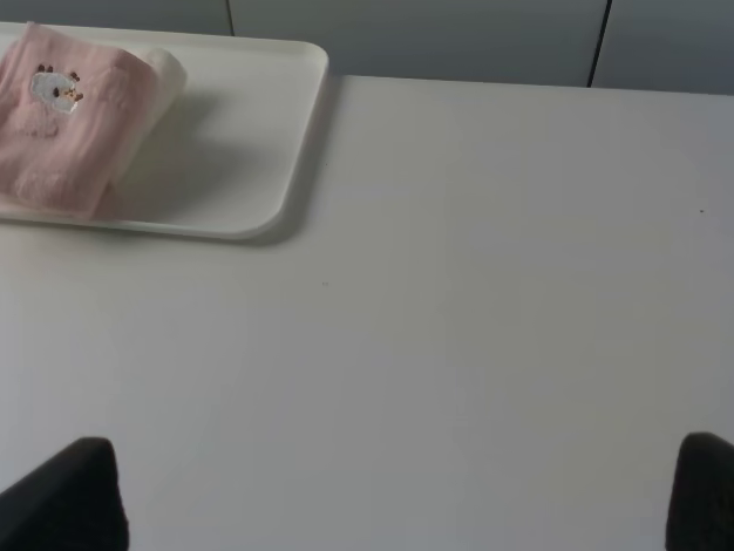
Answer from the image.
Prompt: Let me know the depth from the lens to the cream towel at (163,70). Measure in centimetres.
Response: 53.2

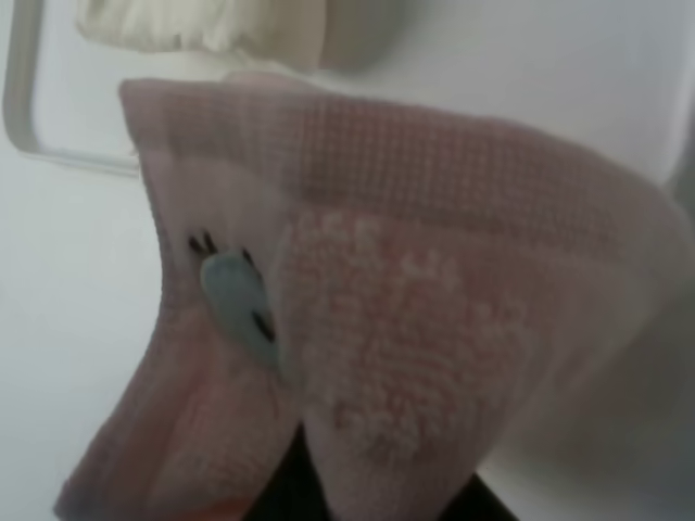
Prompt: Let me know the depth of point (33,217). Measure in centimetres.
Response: 38.8

